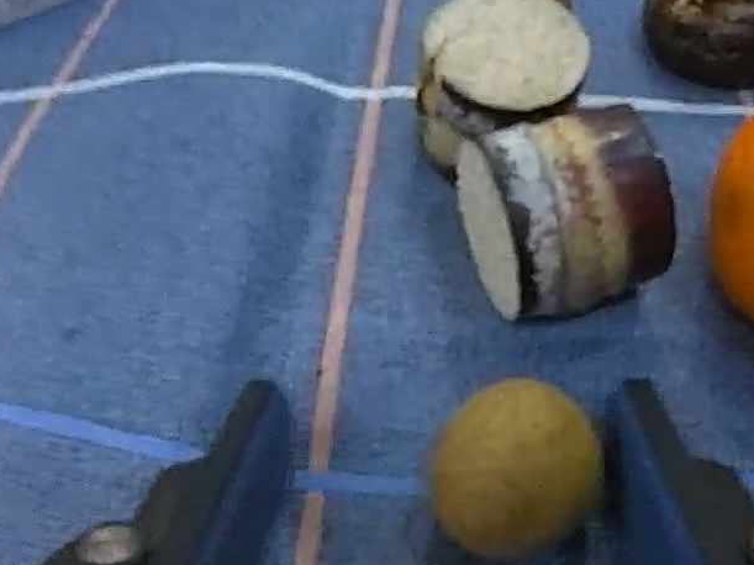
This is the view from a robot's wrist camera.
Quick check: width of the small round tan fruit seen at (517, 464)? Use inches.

1.0 inches

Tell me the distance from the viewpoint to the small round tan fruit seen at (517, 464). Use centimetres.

9.8 centimetres

